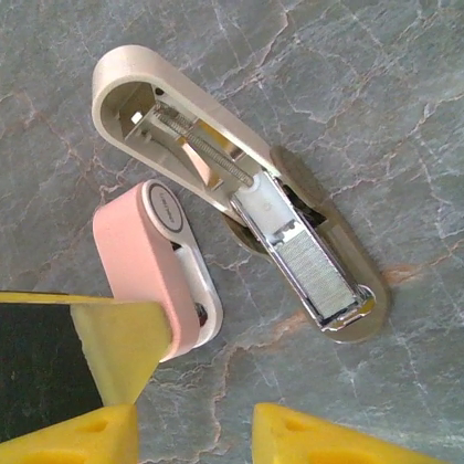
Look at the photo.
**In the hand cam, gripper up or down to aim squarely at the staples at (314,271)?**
up

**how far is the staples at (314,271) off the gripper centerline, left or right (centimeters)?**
3.7 centimetres right

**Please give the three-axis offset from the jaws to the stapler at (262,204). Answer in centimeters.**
2.1 centimetres right, 2.8 centimetres up, 6.3 centimetres forward

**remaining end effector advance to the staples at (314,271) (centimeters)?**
about 5.0 centimetres

